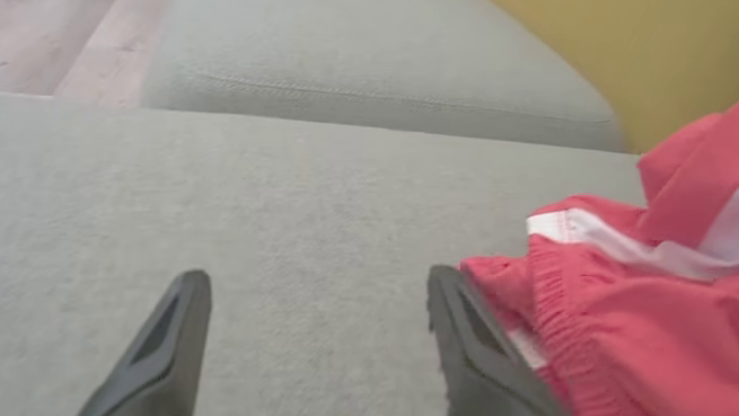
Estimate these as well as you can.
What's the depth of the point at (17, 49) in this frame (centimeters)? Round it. 128
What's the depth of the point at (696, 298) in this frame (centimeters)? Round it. 17
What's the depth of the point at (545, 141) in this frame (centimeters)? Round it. 65
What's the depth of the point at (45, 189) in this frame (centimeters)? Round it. 27
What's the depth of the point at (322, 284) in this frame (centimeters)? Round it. 25
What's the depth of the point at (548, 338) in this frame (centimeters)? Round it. 19
